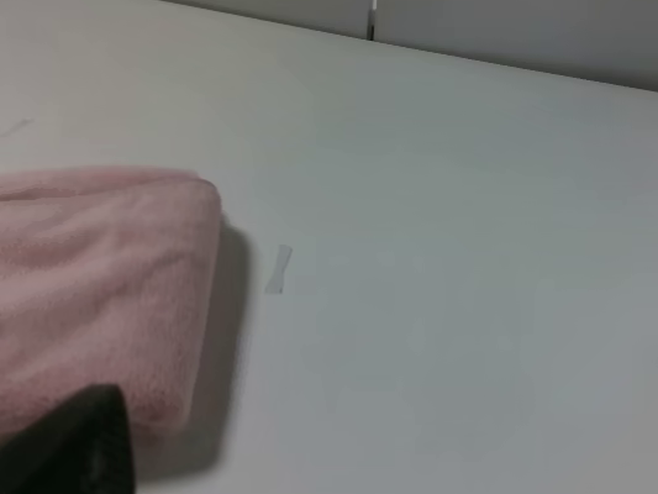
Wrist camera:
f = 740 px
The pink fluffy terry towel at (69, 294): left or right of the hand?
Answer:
Left
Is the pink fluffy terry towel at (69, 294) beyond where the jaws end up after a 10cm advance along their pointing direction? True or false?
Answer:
True
